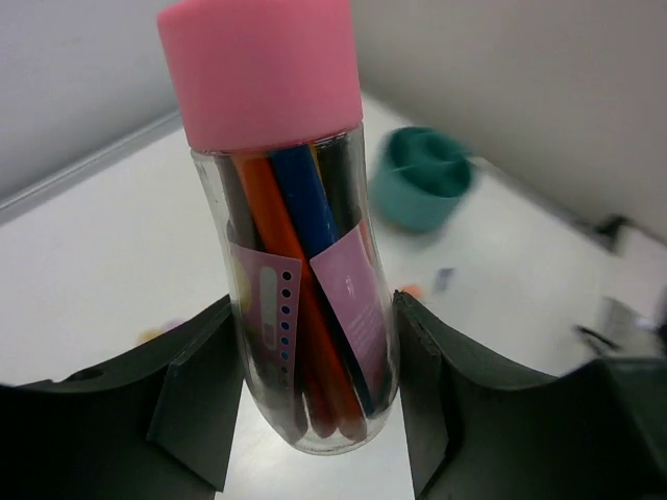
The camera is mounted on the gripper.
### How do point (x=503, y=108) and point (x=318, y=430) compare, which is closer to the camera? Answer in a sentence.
Looking at point (x=503, y=108) and point (x=318, y=430), the camera sits closer to point (x=318, y=430).

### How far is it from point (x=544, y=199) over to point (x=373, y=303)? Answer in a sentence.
Going straight from point (x=544, y=199) to point (x=373, y=303) covers 0.823 m.

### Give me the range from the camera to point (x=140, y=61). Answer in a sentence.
Point (x=140, y=61) sits 0.605 m from the camera.

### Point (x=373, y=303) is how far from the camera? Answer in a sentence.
Measured from the camera, point (x=373, y=303) is 0.113 m away.

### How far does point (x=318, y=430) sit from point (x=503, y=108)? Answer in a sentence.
The segment joining point (x=503, y=108) and point (x=318, y=430) has a length of 0.795 m.

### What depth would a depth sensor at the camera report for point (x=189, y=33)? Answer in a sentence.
Point (x=189, y=33) lies at roughly 0.078 m from the camera.

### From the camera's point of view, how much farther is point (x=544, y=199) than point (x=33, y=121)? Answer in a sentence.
The distance from the camera to point (x=544, y=199) minus the distance to point (x=33, y=121) comes out to 0.294 m.

